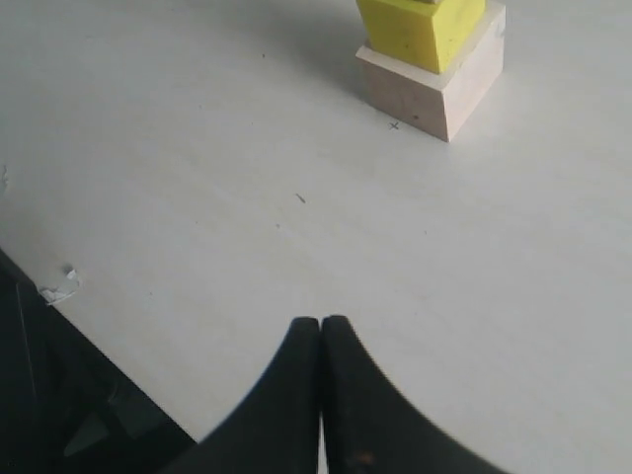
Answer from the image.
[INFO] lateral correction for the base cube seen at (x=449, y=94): Right: 0.101 m.
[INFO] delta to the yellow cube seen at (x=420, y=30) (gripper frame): Right: 0.070 m, up: 0.078 m, forward: 0.240 m.
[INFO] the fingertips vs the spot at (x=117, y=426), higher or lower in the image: Higher.
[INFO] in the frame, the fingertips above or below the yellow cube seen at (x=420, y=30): Below.
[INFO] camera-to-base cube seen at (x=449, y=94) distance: 0.361 m.
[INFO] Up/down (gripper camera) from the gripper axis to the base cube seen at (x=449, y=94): Up.
